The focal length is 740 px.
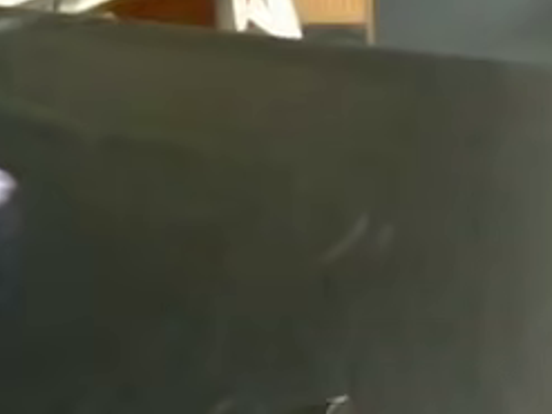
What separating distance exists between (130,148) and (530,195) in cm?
27.0

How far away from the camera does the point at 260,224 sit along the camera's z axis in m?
0.43

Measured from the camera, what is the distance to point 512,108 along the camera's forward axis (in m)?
0.51

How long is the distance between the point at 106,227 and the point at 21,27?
0.39 meters

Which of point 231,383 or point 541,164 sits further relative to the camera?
point 541,164

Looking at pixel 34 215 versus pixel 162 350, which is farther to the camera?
pixel 34 215

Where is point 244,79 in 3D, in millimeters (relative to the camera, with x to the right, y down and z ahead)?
(-21, -101, 614)

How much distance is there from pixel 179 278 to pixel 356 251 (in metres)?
0.09

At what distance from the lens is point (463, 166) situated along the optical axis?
1.497ft

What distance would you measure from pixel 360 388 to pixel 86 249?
0.19m

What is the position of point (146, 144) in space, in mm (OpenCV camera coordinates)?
(-83, -42, 537)

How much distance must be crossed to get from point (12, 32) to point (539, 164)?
528 millimetres

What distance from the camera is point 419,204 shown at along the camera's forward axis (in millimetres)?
427

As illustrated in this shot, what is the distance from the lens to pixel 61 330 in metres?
0.38

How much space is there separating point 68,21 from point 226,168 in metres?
0.36

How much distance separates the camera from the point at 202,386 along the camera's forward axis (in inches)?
13.05

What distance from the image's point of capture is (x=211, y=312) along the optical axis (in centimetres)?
37.3

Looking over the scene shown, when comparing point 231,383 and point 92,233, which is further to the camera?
point 92,233

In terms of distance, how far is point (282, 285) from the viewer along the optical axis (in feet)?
1.26

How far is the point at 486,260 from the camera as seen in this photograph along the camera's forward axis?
0.37m

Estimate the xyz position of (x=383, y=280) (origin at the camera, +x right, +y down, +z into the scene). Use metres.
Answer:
(0.055, 0.037, 0.372)
